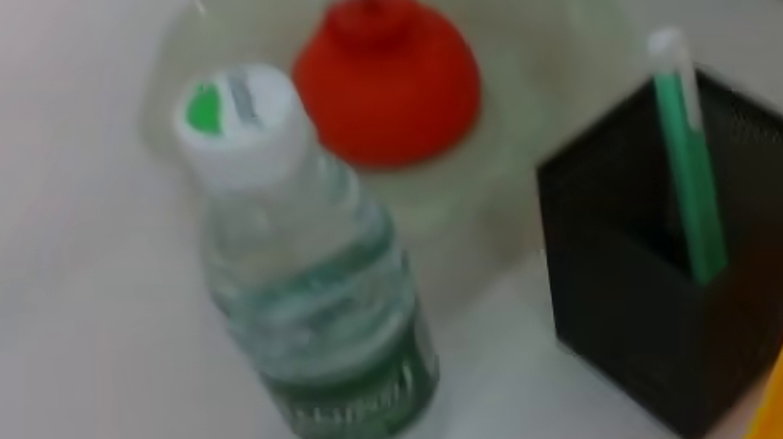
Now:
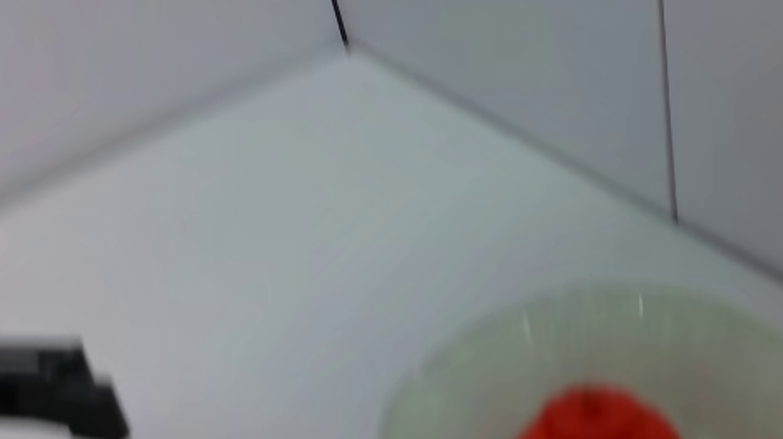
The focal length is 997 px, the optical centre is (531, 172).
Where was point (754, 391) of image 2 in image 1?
out of view
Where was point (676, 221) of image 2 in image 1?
out of view
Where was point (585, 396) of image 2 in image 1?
out of view
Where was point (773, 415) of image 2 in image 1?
[547, 10]
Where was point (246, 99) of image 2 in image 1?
out of view
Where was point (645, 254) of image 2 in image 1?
out of view
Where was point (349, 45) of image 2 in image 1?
out of view
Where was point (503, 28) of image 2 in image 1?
out of view
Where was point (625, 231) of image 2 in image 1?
out of view
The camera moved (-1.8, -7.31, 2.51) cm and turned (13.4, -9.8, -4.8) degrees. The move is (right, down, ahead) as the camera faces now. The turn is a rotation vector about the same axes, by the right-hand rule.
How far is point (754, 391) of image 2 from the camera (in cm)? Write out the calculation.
In image 1: out of view, so can't triangulate
Depth ~ 47.8 cm
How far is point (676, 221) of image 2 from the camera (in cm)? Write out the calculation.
In image 1: out of view, so can't triangulate
Depth ~ 64.1 cm
